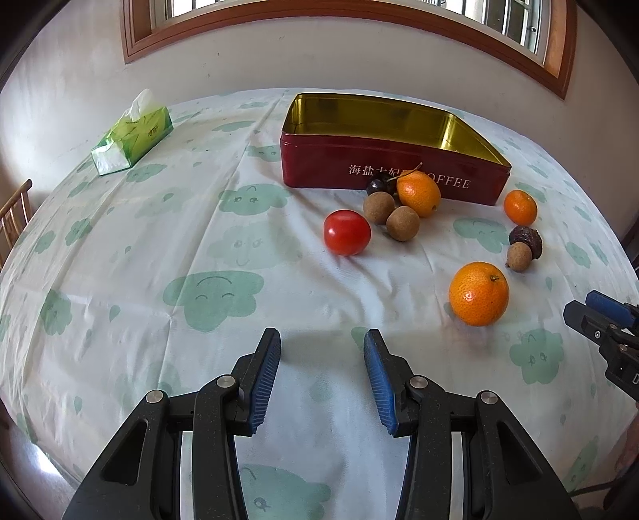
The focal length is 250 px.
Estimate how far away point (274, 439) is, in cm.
9.7
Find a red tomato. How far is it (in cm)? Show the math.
Position in the image: (347, 230)
Edge pixels: (323, 232), (370, 232)
Span in the image = 370 - 323 = 47 px
True span ≈ 3.0 cm
Depth = focal length * true span / span in the image = 250 * 3.0 / 47 = 16.0 cm
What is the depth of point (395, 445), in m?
0.095
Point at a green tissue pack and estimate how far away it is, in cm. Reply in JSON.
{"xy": [145, 123], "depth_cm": 26.7}
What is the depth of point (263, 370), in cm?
8.9
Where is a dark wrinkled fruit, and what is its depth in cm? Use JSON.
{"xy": [522, 233], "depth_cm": 15.8}
